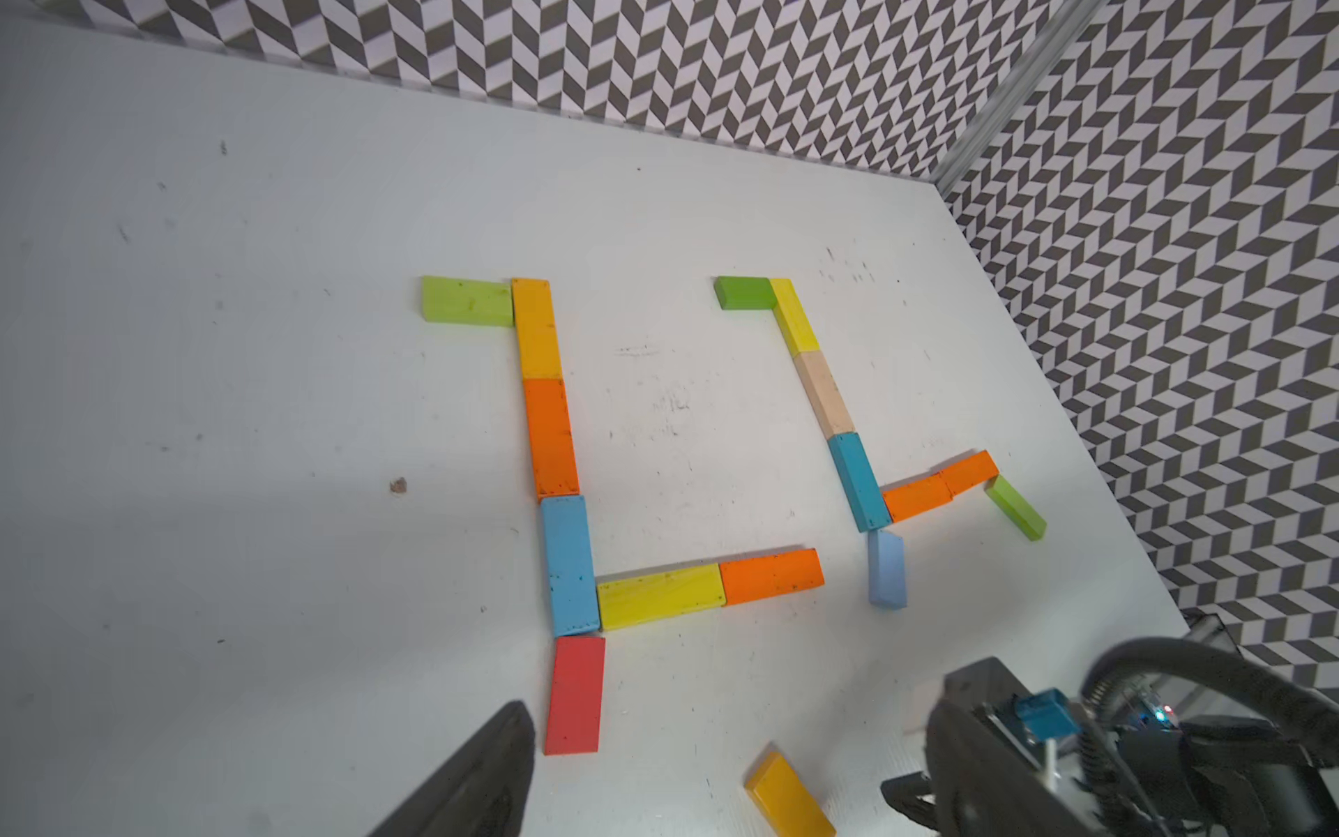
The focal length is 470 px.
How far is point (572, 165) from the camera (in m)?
0.482
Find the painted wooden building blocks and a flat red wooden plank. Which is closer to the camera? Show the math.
Painted wooden building blocks: at (551, 434), depth ≈ 34.1 cm
Flat red wooden plank: at (574, 696), depth ≈ 28.4 cm
Comparison: 28.4 < 34.1
Answer: flat red wooden plank
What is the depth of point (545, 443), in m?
0.336
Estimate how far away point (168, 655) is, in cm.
23.2
